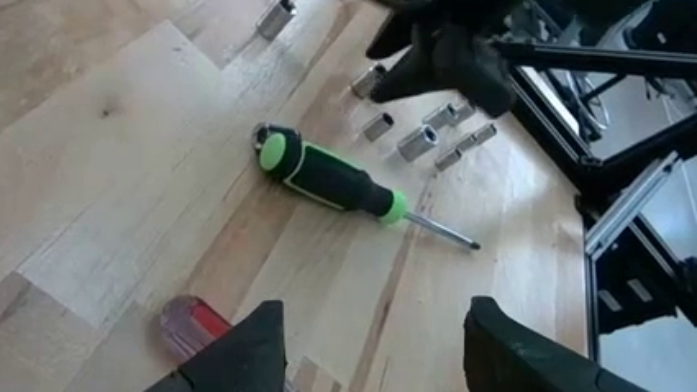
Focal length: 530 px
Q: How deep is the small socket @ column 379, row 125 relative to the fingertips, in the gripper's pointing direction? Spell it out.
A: Thirty-one centimetres.
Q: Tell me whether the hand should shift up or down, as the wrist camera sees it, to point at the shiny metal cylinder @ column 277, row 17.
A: Up.
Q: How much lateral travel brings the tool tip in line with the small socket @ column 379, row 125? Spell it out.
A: Right by three centimetres.
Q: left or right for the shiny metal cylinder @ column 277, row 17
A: Left.
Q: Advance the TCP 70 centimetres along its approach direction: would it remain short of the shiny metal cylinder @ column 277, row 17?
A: No.
